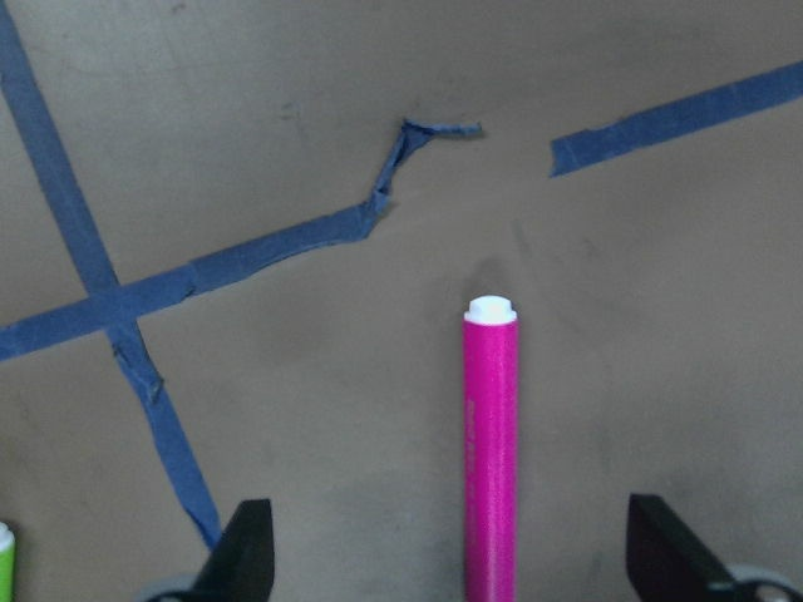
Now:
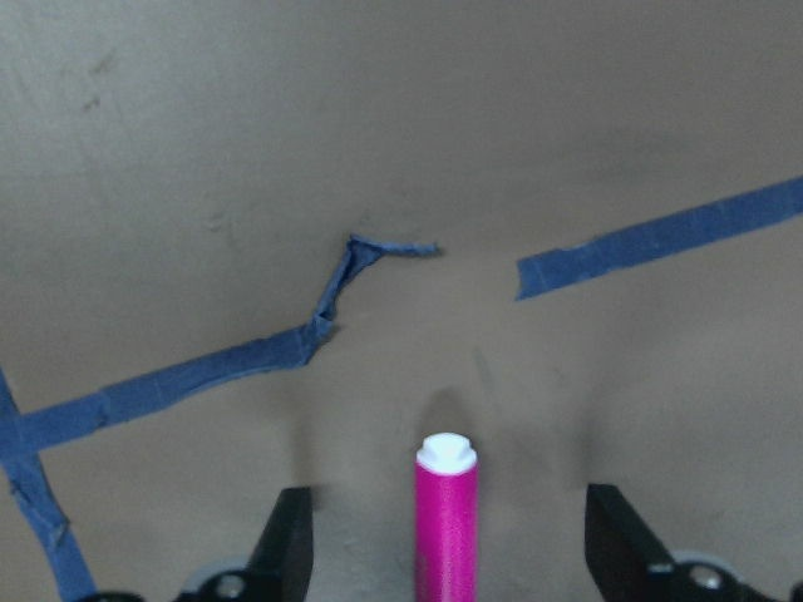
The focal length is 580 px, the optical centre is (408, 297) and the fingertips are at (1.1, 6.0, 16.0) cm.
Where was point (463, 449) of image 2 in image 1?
[506, 306]
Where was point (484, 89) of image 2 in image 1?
out of view
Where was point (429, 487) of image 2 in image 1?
[476, 338]
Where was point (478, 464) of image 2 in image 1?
[518, 322]
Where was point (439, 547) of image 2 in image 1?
[485, 389]
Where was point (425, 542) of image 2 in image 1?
[473, 388]
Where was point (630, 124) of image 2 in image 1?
[651, 15]
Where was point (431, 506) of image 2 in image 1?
[478, 355]
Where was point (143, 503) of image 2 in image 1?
[227, 364]
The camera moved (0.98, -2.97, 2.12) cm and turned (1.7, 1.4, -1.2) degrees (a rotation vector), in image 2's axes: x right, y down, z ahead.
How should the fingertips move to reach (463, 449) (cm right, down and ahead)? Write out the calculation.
Same point in image 1: (506, 306)
Lens distortion: small
Corrected for the turn = (506, 306) rotated by (-1.7, -1.4, 1.2) degrees = (491, 325)
Shift in y = 325 − 449 = -124 px
Pixels from centre = 325 − 297 = 28 px
Depth = (focal length × move down − pixels from centre × move ahead) ÷ shift = (580 × (-2.97) − 28 × 2.12) ÷ (-124) = (-1722.6 − 59.36) ÷ (-124) = -1781.96 ÷ (-124) = 14.4 cm
Right of the camera = (x − centre x) × depth ÷ focal length = (463 − 408) × 14.4 ÷ 580 = 1.4 cm
Down from the camera = (y − centre y) × depth ÷ focal length = (449 − 297) × 14.4 ÷ 580 = 3.8 cm
From the fingertips = (right, down, depth) − fingertips = (1.4, 3.8, 14.4) − (1.1, 6.0, 16.0) = (0.3, -2.2, -1.6) cm
Between the fingers? no
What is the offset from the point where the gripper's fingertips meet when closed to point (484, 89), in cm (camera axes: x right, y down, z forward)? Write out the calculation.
Same point in image 1: out of view, so can't triangulate
Estimated depth ≈ 14.1 cm
Right of the camera = (x − centre x) × depth ÷ focal length = (484 − 408) × 14.1 ÷ 580 = 1.8 cm
Down from the camera = (y − centre y) × depth ÷ focal length = (89 − 297) × 14.1 ÷ 580 = -5.1 cm
From the fingertips = (right, down, depth) − fingertips = (1.8, -5.1, 14.1) − (1.1, 6.0, 16.0) = (0.7, -11.1, -1.9) cm
Between the fingers? no
